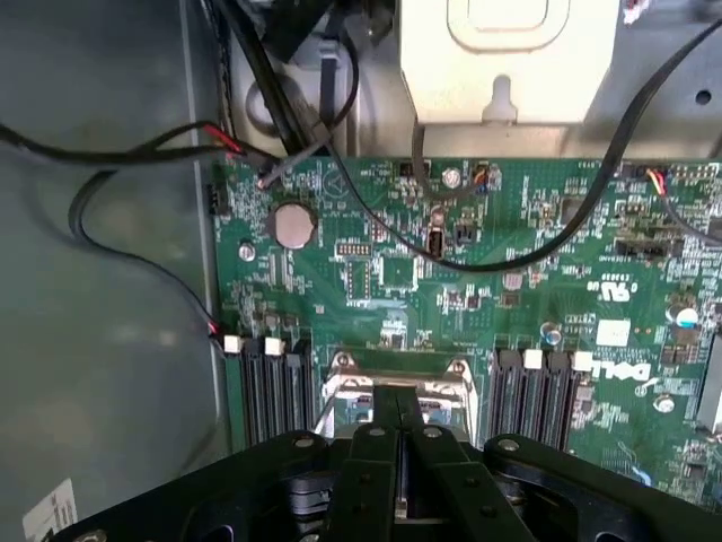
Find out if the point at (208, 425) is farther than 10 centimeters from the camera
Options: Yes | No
Yes

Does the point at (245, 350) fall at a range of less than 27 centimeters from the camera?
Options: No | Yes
Yes

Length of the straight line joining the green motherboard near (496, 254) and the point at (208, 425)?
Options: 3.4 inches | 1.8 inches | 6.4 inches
6.4 inches

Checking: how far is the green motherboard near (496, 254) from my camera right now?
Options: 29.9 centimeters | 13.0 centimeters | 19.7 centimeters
19.7 centimeters

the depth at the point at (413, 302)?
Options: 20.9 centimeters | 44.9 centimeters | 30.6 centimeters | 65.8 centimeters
20.9 centimeters

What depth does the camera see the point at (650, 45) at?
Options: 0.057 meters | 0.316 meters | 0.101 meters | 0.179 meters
0.179 meters

